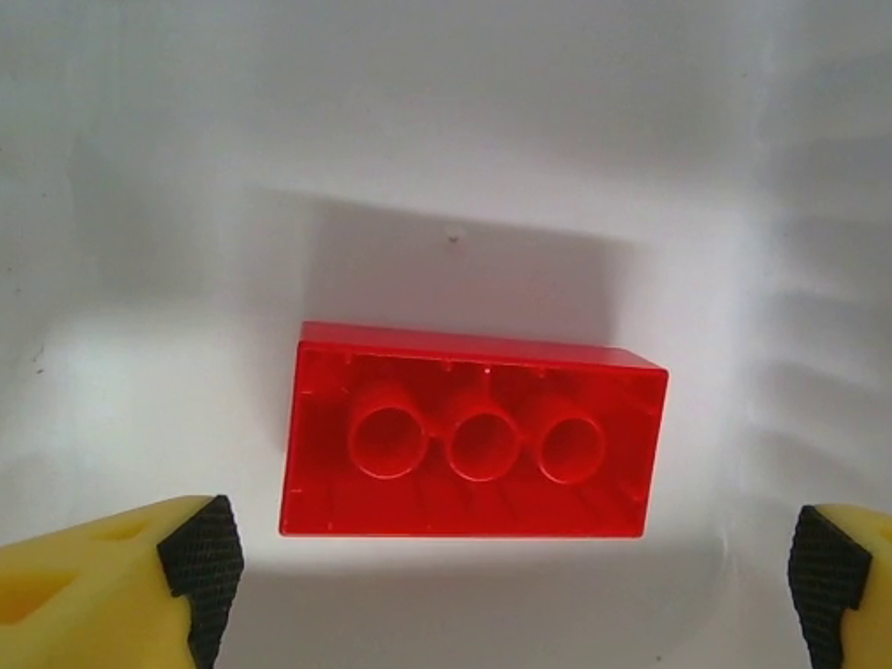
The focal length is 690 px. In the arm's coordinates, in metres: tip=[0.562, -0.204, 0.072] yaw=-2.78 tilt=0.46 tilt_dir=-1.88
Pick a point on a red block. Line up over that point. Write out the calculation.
Red block: at (425, 434)
Going straight down, the gripper lands at: (476, 477)
Error right in the picture ≈ -0.008 m
Error up in the picture ≈ 0.007 m
Picture right, in the arm's axes = (cos(yaw), sin(yaw)) = (cos(-2.78), sin(-2.78)) = (-0.935, -0.354)
Picture up, in the arm's axes = (-sin(yaw), cos(yaw)) = (0.354, -0.935)
Move = error right * picture right + error up * picture up = -0.008 * (-0.935, -0.354) + 0.007 * (0.354, -0.935) = (0.010, -0.004) m
Goal = tip + move = (0.562, -0.204) + (0.010, -0.004) = (0.572, -0.208) m
Distance to move = sqrt(0.010^2 + (-0.004)^2) = 0.011 m
Lined up before the move (within 0.02 m)? 0.011 < 0.02, so yes
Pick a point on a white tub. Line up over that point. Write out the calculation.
White tub: at (734, 120)
Going straight down, the gripper lands at: (476, 477)
Error right in the picture ≈ 0.059 m
Error up in the picture ≈ 0.062 m
Picture right, in the arm's axes = (cos(yaw), sin(yaw)) = (cos(-2.78), sin(-2.78)) = (-0.935, -0.354)
Picture up, in the arm's axes = (-sin(yaw), cos(yaw)) = (0.354, -0.935)
Move = error right * picture right + error up * picture up = 0.059 * (-0.935, -0.354) + 0.062 * (0.354, -0.935) = (-0.033, -0.079) m
Goal = tip + move = (0.562, -0.204) + (-0.033, -0.079) = (0.529, -0.283) m
Distance to move = sqrt((-0.033)^2 + (-0.079)^2) = 0.086 m
Lined up before the move (within 0.02 m)? 0.086 >= 0.02, so no
